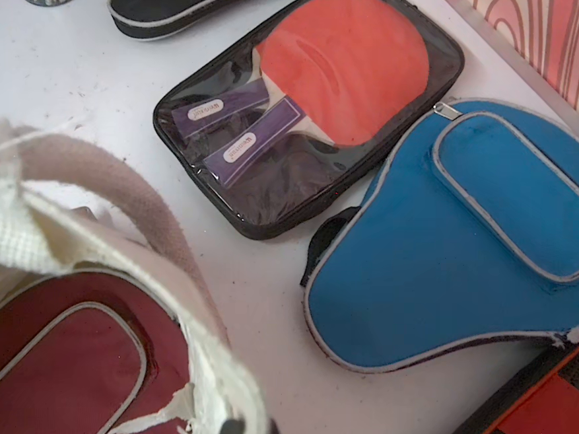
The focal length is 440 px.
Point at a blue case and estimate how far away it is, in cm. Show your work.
Pixel: (484, 245)
Edge pixels: (443, 104), (478, 342)
Size in the image = sqrt((478 - 443)^2 + (342 - 104)^2) = 241 px
Real size: about 19.9 cm
Distance = focal length * real size / size in the image = 440 * 19.9 / 241 = 36.3 cm
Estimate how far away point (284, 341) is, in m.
0.366
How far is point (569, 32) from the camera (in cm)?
43.6
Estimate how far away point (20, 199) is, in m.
0.086
